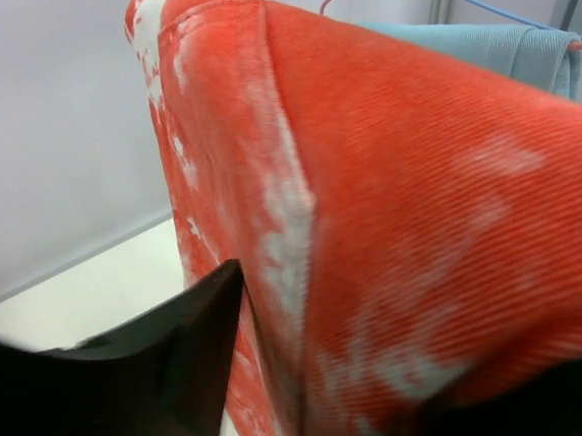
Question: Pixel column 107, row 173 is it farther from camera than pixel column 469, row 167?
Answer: yes

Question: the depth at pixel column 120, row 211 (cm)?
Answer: 59.3

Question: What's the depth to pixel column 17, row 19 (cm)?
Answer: 40.7

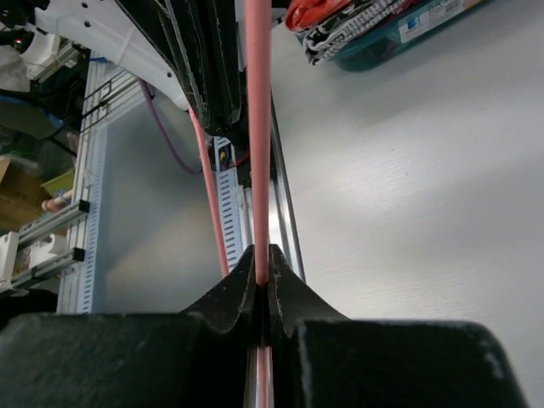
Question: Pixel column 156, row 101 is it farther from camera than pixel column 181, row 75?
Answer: yes

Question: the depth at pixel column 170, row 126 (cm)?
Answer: 72.3

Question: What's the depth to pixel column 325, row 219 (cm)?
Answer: 46.7

